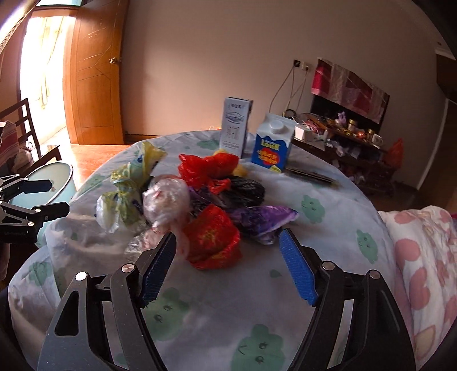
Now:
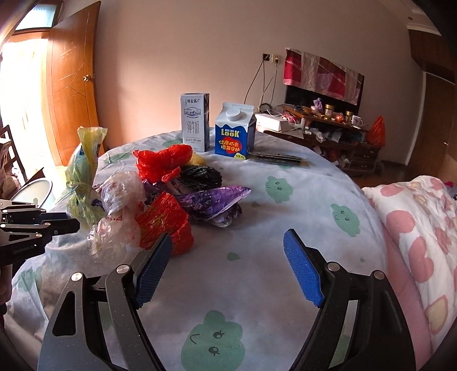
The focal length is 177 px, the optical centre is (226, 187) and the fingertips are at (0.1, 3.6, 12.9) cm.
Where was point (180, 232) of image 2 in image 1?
[232, 249]
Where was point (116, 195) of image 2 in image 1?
[164, 206]
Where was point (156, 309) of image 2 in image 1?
[207, 323]
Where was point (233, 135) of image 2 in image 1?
[273, 148]
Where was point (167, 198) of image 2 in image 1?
[217, 212]
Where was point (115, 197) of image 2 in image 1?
[164, 208]
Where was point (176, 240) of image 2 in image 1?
[226, 256]
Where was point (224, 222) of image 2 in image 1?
[269, 240]
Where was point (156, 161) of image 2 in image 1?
[202, 168]
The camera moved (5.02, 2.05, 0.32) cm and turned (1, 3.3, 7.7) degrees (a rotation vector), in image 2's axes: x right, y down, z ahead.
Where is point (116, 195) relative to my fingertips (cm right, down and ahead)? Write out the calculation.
In image 1: (164, 206)
Lens distortion: too large to triangulate
Estimated depth ~ 15.9 cm
Right of the camera ~ -11.5 cm
Down from the camera ~ 0.9 cm
From the fingertips = (right, down, depth) - fingertips = (-11.5, 0.9, 15.9) - (0.1, 3.6, 12.9) = (-11.6, -2.7, 3.0) cm
Between the fingers? no
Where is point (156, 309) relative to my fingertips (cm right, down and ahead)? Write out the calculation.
In image 1: (207, 323)
Lens distortion: too large to triangulate
Estimated depth ~ 11.3 cm
Right of the camera ~ -5.8 cm
Down from the camera ~ 10.3 cm
From the fingertips = (right, down, depth) - fingertips = (-5.8, 10.3, 11.3) - (0.1, 3.6, 12.9) = (-5.9, 6.7, -1.6) cm
Between the fingers? no
